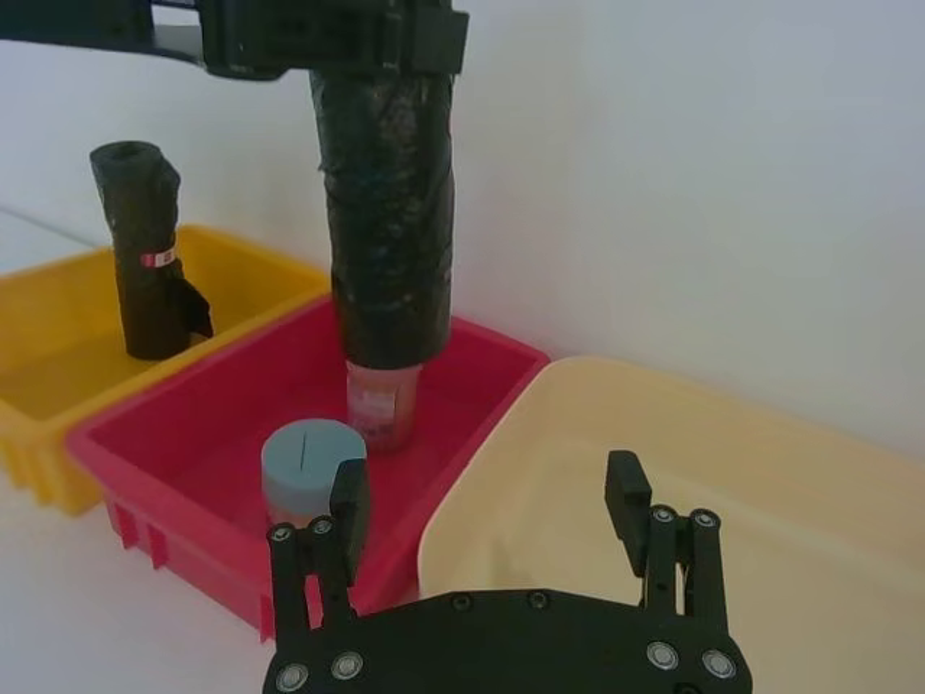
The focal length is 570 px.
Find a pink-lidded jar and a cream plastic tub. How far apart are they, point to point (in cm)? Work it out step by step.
Pink-lidded jar: pixel (380, 396), depth ~ 37.2 cm
Cream plastic tub: pixel (820, 506), depth ~ 38.4 cm
Difference across the image ~ 30.7 cm
Depth difference = 38.4 - 37.2 = 1.2 cm
Straight-line distance = sqrt(difference across the image**2 + depth difference**2) = sqrt(30.7**2 + 1.2**2) = 30.7 cm
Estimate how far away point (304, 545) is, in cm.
14.6
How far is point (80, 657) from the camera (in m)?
0.266
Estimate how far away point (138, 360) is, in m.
0.452
